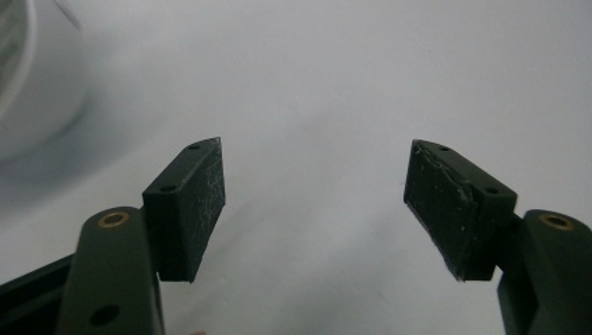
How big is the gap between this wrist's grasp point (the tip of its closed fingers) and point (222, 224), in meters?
0.065

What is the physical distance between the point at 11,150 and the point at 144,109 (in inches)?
2.22

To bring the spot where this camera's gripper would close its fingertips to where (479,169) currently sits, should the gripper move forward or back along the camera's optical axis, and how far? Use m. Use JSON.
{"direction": "back", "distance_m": 0.023}

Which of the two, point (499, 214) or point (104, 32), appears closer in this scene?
point (499, 214)

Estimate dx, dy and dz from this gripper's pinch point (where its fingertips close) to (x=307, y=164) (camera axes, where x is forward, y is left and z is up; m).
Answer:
(0.056, -0.002, -0.003)

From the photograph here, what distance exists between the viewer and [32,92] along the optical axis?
12.1cm

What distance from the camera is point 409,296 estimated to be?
0.495ft

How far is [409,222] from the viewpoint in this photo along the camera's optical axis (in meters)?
0.163

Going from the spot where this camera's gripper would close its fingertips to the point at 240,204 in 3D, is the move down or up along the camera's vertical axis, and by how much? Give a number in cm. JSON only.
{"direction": "down", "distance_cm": 2.3}

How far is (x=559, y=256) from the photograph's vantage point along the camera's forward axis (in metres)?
0.060

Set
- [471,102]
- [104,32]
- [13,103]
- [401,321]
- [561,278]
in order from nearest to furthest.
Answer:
[561,278], [13,103], [401,321], [104,32], [471,102]

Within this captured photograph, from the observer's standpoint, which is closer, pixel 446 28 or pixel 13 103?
pixel 13 103

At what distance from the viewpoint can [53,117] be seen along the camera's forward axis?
0.445ft

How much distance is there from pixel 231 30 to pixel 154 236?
0.148 m

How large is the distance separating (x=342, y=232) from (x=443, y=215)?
7.3cm

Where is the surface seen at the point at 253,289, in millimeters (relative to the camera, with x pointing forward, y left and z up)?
(140, 20, -56)

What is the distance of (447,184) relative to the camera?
3.38 inches

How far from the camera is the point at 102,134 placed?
0.495 ft

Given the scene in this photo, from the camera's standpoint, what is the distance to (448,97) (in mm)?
193

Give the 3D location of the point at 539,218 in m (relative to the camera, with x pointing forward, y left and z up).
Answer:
(0.071, -0.057, -0.012)

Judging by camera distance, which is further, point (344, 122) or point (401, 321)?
point (344, 122)

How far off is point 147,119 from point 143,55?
40 mm

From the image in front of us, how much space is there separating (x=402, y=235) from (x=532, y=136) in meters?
0.118

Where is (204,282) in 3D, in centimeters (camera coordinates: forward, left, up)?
(13.8, 4.2, -5.2)

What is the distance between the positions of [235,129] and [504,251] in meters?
0.130

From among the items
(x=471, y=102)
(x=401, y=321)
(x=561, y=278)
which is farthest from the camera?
(x=471, y=102)

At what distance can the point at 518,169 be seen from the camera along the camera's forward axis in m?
0.186
